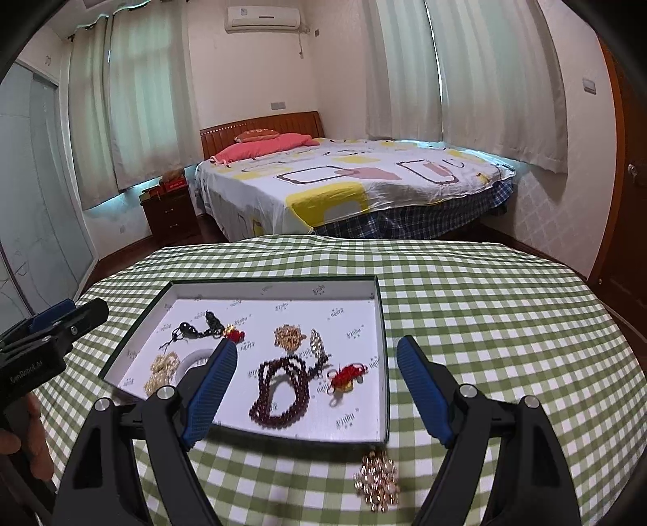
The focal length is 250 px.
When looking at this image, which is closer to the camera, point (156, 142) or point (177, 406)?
point (177, 406)

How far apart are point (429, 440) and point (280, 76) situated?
3088 millimetres

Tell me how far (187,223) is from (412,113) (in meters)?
2.07

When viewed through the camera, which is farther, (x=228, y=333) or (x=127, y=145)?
(x=127, y=145)

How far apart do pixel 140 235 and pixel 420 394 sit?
2726mm

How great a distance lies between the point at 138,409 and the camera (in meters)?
0.06

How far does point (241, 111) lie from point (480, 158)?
2.25m

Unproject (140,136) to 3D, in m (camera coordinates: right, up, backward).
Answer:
(-1.614, 1.307, -1.588)

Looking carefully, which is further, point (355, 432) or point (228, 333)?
point (228, 333)

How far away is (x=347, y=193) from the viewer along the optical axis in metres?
0.59

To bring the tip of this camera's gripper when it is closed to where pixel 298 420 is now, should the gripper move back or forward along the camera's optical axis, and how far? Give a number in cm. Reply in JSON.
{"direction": "forward", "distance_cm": 6.9}

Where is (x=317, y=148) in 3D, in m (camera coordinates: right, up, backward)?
(0.018, 0.955, -1.663)

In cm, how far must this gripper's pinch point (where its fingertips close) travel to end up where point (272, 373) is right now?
11.8

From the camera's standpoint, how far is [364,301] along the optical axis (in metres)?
0.32

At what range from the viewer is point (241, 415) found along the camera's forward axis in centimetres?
20.5

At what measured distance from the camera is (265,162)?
52.77 inches

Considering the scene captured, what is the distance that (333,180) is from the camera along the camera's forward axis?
657mm

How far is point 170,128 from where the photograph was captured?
5.652 feet

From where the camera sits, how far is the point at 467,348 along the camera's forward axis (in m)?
0.23

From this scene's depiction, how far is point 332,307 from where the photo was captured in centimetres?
32.2

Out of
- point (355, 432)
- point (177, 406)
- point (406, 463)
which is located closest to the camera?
point (177, 406)

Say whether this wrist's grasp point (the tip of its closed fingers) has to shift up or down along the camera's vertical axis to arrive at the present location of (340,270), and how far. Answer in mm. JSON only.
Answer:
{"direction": "up", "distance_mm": 48}

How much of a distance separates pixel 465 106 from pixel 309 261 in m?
1.56

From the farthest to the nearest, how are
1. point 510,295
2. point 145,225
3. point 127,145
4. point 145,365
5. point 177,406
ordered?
point 145,225 → point 127,145 → point 510,295 → point 145,365 → point 177,406

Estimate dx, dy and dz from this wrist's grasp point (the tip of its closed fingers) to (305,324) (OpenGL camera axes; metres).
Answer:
(-0.013, -0.021, -0.173)

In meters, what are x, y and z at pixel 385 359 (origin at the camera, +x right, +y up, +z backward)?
(0.062, -0.072, -0.204)

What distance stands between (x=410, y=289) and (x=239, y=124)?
8.296 feet
